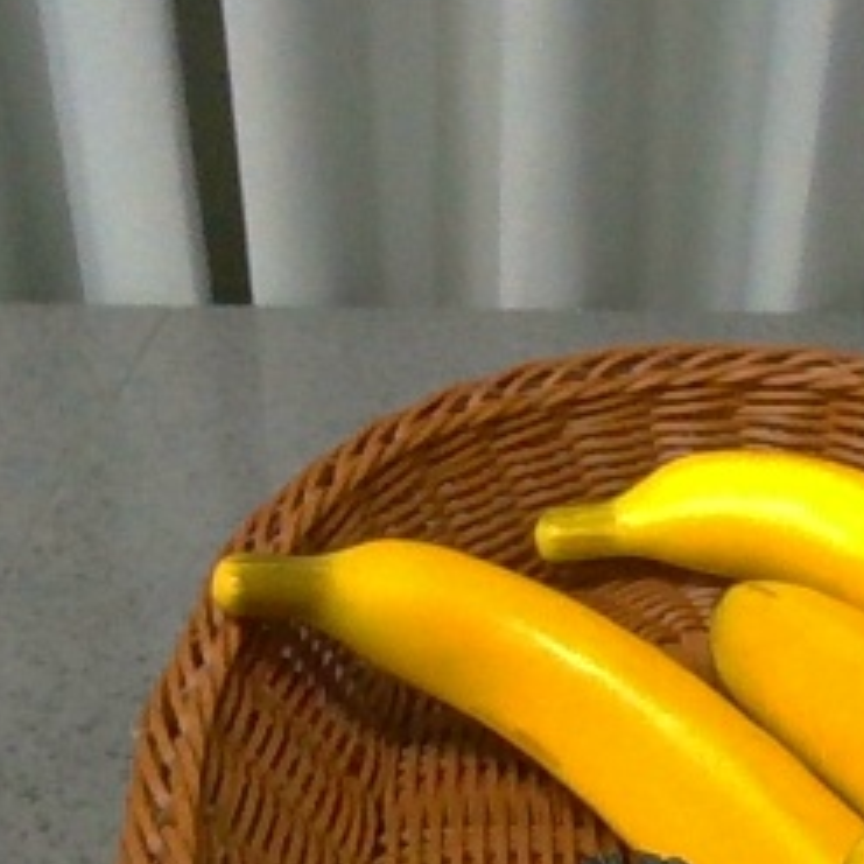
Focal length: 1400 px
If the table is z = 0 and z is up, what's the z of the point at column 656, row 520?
4 centimetres.

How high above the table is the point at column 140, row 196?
5 centimetres.

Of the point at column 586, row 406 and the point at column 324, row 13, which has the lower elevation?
The point at column 586, row 406.

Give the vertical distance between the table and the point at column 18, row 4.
12 centimetres.

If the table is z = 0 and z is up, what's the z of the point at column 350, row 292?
0 centimetres.

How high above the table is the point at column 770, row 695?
4 centimetres.

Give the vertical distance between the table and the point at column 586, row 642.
6 centimetres.

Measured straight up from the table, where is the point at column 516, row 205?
4 centimetres.

